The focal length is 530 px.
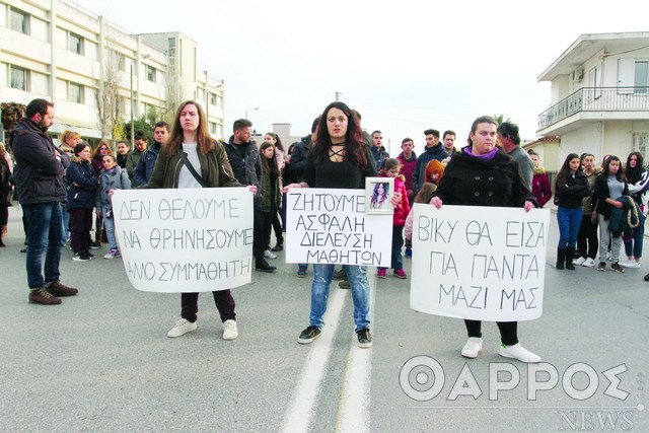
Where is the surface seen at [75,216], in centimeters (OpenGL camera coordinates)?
(-399, 0, -845)

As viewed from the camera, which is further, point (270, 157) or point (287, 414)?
point (270, 157)

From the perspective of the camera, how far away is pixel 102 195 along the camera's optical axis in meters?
8.83

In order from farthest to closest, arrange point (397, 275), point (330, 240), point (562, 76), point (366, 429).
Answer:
1. point (562, 76)
2. point (397, 275)
3. point (330, 240)
4. point (366, 429)

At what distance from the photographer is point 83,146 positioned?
8586 millimetres

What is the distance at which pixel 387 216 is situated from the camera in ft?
14.0

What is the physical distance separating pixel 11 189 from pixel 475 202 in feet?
30.1

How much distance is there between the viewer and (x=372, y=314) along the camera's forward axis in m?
5.34

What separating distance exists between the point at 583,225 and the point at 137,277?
745cm

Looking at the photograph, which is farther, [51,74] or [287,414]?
[51,74]

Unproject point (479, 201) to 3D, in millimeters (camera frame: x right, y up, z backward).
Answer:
(1193, 117, -4070)

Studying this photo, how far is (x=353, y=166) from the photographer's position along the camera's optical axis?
14.2ft

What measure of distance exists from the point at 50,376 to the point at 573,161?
7.77 m

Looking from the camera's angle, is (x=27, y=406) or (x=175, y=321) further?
(x=175, y=321)

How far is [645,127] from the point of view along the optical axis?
1110 inches

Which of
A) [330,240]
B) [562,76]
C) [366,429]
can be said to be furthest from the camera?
[562,76]

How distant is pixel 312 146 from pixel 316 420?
2.26 meters

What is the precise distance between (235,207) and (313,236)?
0.74 meters

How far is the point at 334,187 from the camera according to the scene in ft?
14.3

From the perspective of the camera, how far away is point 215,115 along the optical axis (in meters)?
71.1

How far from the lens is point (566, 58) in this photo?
101 ft

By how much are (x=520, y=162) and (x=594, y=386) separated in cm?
304

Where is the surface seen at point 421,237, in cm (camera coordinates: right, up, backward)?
(77, -17, -418)
